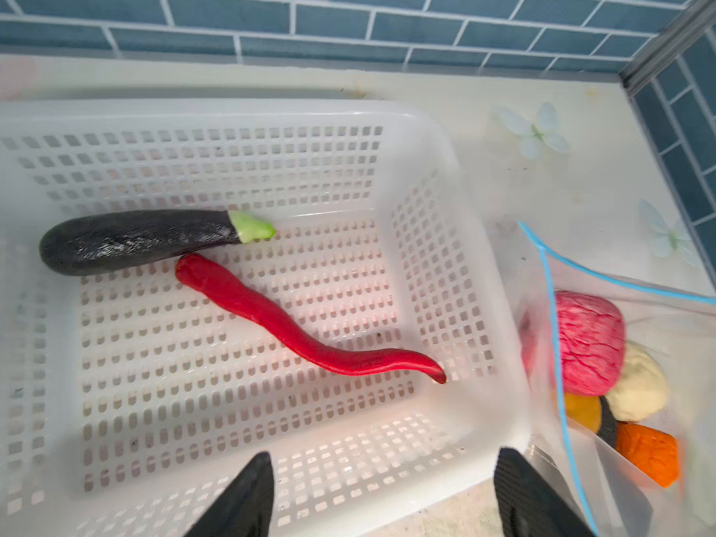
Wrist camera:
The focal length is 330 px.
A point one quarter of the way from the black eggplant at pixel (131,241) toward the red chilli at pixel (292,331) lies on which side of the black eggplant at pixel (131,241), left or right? right
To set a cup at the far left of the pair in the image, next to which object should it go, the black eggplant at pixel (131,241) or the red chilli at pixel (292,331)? the black eggplant
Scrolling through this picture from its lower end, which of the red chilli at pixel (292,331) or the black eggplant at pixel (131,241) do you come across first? the red chilli
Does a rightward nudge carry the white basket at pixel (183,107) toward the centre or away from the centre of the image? toward the centre
